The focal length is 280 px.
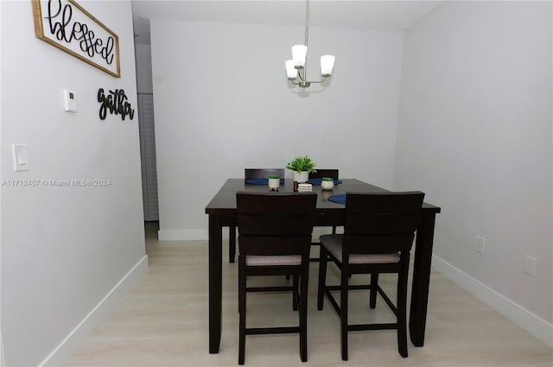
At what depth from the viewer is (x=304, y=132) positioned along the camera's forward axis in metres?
3.54

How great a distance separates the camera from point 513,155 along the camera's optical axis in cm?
204

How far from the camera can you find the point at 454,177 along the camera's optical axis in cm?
262

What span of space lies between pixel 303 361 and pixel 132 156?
6.81 ft

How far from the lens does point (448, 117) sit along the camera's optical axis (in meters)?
2.70

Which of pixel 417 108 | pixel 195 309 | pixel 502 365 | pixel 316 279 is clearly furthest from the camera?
pixel 417 108

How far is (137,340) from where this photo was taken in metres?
1.78

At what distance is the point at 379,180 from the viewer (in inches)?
147

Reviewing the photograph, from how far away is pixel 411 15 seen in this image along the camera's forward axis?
305cm

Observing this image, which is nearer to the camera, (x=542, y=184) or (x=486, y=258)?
(x=542, y=184)

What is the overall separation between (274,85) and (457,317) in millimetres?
2905

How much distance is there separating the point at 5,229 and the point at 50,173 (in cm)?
37

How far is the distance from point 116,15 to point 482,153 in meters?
3.13

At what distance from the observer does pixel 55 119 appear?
1519 mm

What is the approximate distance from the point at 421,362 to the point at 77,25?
2.83 m

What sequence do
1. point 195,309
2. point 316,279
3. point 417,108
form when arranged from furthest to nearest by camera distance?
1. point 417,108
2. point 316,279
3. point 195,309

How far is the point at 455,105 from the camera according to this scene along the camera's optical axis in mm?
2604

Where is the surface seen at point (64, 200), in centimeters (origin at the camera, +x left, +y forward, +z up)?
(121, 159, -10)

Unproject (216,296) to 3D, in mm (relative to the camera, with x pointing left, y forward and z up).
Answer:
(346, 1614, -652)

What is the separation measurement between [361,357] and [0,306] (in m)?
1.81

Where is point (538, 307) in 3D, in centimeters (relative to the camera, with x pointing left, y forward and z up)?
(-174, 186, -83)

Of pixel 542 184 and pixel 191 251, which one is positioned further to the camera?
pixel 191 251

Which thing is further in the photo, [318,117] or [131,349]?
[318,117]
